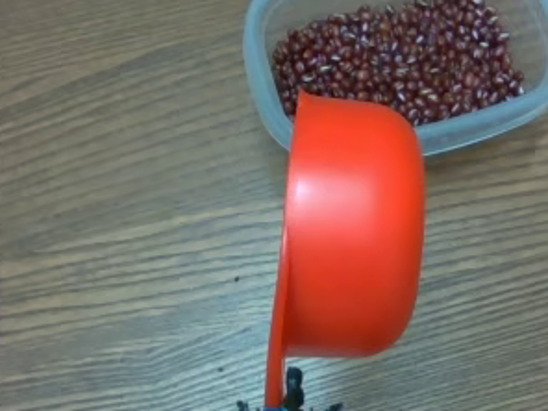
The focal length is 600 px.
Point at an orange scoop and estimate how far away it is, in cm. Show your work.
Position in the image: (354, 224)
Opposite edges: (281, 250), (419, 265)
Span in the image = √((419 − 281)² + (265 − 250)²) = 139 px
Physical span ≈ 2.5 cm
Distance = focal length × physical span / span in the image = 600 × 2.5 / 139 = 10.8 cm
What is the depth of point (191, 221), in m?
0.36
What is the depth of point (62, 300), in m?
0.35
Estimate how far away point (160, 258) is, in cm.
35.2
